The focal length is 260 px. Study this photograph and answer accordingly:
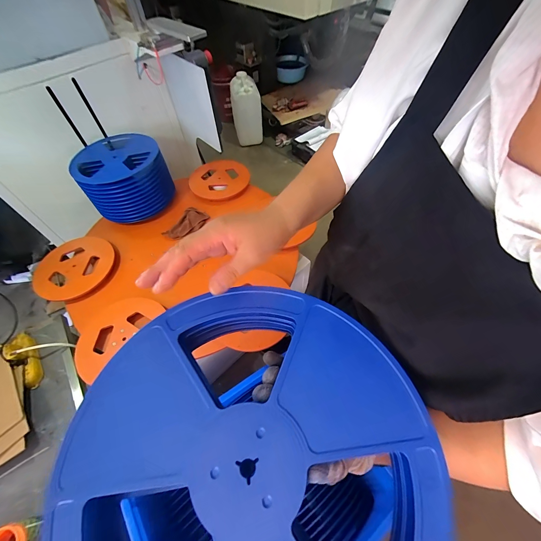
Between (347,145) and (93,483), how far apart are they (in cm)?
38.7

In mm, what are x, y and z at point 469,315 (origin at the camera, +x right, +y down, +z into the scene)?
(142, 32, 188)

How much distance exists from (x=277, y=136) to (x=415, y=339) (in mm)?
2377

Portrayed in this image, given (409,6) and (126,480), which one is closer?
(409,6)

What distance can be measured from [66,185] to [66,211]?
0.384ft

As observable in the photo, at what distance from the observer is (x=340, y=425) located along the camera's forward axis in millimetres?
239

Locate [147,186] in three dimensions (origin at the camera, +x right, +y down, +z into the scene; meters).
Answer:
(-0.482, -0.331, 1.034)

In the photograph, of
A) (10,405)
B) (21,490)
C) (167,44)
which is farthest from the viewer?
(167,44)

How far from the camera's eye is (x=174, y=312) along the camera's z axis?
28.1 centimetres

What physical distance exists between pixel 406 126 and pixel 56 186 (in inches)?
54.86

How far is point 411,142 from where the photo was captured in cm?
21.3

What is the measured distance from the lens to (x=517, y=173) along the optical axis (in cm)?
15.9

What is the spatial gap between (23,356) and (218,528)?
93.3 centimetres

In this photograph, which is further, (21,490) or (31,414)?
(31,414)

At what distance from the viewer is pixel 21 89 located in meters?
0.92

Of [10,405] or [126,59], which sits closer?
[10,405]

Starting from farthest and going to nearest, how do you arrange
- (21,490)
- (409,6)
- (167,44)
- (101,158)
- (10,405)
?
(101,158) → (167,44) → (10,405) → (21,490) → (409,6)

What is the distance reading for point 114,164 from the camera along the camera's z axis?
3.261 ft

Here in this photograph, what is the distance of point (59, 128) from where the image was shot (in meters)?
1.07

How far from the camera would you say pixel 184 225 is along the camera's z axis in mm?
1065

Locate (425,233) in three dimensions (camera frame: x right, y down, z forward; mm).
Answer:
(125, -30, 211)

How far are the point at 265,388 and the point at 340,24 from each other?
2460 mm

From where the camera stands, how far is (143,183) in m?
1.01
